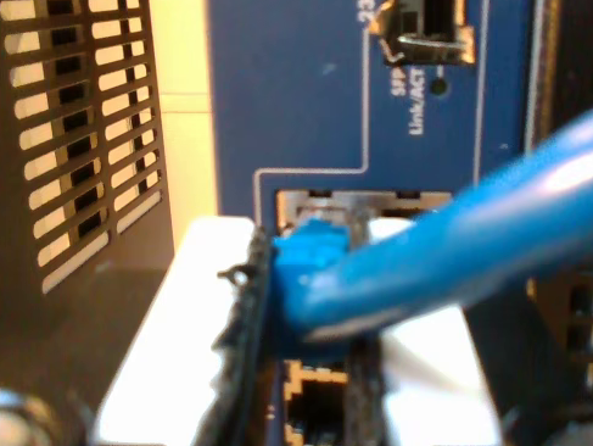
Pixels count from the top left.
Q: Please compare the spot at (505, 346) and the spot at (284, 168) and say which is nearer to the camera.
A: spot at (505, 346)
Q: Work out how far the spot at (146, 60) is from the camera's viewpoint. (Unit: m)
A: 0.489
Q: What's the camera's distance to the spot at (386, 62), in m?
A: 0.098
